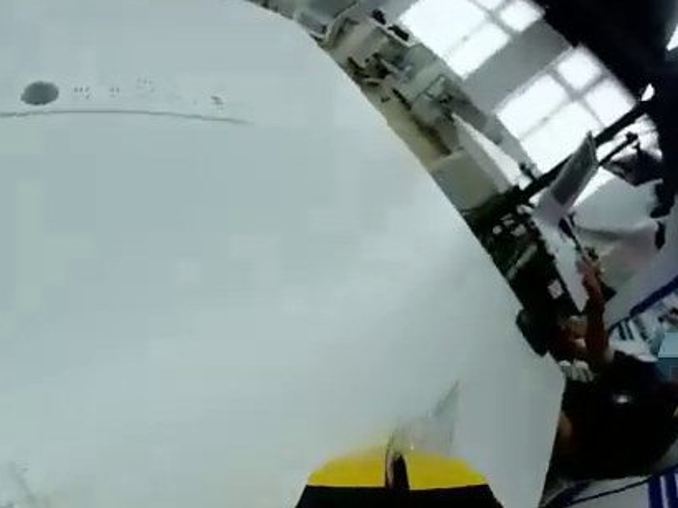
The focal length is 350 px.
the surface at (361, 432) distance from lens - 23 cm
viewer distance to the surface at (267, 343) - 23 cm
estimated depth of the surface at (275, 348) - 23 cm
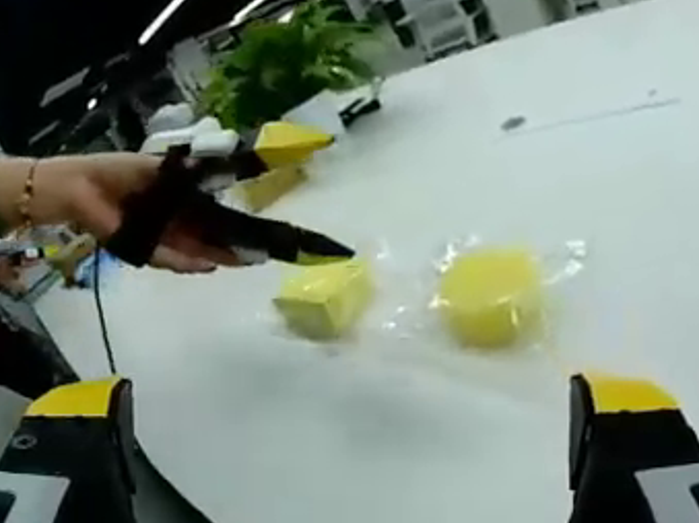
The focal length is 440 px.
the surface at (669, 322) distance from lens - 23 cm
viewer distance to the square block seen at (320, 295) - 41 cm
estimated depth of the surface at (217, 101) - 82 cm
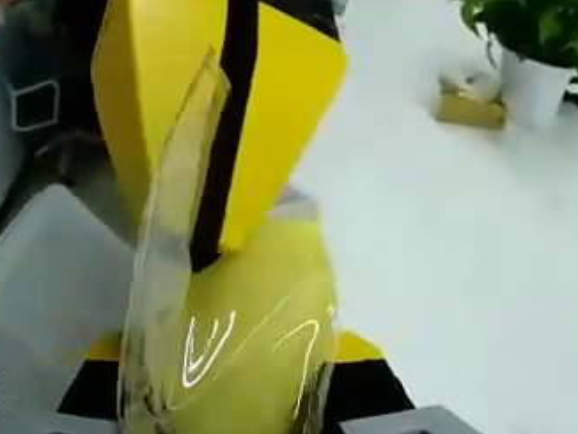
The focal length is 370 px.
the small yellow box seen at (470, 107) distance from lens - 56 cm
viewer distance to the surface at (2, 163) - 156 cm
estimated depth of the white table seen at (516, 222) - 43 cm
